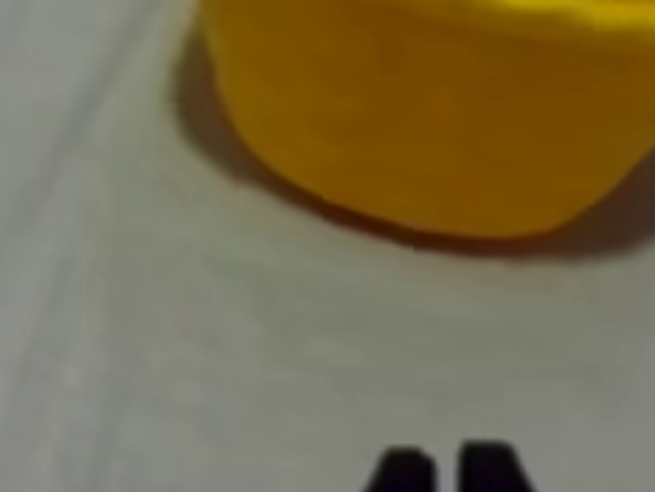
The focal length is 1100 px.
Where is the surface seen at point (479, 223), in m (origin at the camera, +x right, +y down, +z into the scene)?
(0.046, -0.007, 0.330)

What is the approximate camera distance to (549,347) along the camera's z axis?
0.318 m

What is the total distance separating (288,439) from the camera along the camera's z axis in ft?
0.940

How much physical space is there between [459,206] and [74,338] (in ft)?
0.388

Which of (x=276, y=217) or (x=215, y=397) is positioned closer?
(x=215, y=397)

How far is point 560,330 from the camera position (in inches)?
12.67

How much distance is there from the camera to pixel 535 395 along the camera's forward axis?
0.305 meters

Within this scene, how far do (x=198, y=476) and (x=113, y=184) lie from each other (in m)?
0.103

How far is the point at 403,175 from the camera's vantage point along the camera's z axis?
317mm

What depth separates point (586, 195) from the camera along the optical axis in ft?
1.072

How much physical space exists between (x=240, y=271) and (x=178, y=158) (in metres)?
0.049

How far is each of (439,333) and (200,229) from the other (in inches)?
3.06

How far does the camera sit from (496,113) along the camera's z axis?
0.945 ft

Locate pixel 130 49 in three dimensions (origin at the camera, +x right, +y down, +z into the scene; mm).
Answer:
(-70, -68, 375)

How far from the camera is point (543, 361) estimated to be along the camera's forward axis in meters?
0.314

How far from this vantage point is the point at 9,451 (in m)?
0.272

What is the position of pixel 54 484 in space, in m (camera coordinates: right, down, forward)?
(-0.070, 0.060, 0.268)

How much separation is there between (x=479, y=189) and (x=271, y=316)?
7.0 cm

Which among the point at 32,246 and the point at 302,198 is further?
the point at 302,198

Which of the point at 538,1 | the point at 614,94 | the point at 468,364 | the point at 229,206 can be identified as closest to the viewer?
the point at 538,1

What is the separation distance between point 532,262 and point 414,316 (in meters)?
0.046

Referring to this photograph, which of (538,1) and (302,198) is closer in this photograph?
(538,1)

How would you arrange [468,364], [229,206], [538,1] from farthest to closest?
[229,206] > [468,364] > [538,1]
